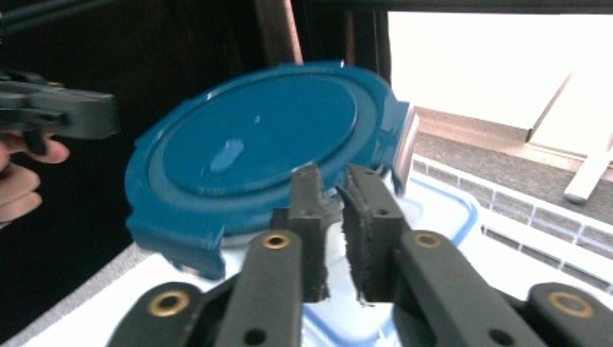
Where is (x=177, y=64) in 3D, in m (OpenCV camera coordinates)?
(-0.489, -0.414, 1.188)

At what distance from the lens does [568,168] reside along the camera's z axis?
1399 mm

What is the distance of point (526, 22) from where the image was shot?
1299 mm

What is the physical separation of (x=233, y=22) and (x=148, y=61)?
0.425 metres

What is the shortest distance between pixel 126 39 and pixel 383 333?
1203 millimetres

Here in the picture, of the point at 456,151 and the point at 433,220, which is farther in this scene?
the point at 456,151

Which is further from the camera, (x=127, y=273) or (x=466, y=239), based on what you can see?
(x=127, y=273)

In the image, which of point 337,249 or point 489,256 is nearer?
point 337,249

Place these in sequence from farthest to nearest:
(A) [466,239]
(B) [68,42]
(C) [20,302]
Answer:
(C) [20,302] > (B) [68,42] > (A) [466,239]

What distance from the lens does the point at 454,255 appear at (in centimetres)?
6.5

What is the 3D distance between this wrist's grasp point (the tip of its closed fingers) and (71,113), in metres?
0.186

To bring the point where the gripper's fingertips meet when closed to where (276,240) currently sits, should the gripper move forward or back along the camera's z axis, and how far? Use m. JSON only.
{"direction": "back", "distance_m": 0.042}

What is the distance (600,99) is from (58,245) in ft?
7.607

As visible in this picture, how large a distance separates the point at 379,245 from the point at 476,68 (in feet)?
5.753

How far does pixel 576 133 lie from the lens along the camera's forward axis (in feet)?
4.854

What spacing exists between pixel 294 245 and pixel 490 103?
182.4 centimetres

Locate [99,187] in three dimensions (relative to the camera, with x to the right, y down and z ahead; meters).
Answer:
(-0.763, 0.052, 1.151)

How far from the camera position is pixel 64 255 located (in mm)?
1163

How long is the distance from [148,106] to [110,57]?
0.654ft

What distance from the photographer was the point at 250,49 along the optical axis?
1.438 m

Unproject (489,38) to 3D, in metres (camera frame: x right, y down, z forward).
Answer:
(0.832, -0.613, 1.415)

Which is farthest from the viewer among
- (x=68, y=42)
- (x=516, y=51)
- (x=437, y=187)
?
(x=516, y=51)

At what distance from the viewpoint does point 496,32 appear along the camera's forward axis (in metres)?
1.383

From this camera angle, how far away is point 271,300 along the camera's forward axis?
0.053 m

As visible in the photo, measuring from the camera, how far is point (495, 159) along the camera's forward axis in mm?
1554

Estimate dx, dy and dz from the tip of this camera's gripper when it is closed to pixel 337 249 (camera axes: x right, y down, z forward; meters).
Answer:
(0.009, 0.038, 0.070)

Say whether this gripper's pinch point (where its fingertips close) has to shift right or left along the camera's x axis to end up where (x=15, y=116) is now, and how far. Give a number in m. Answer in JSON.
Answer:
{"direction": "left", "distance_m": 0.192}
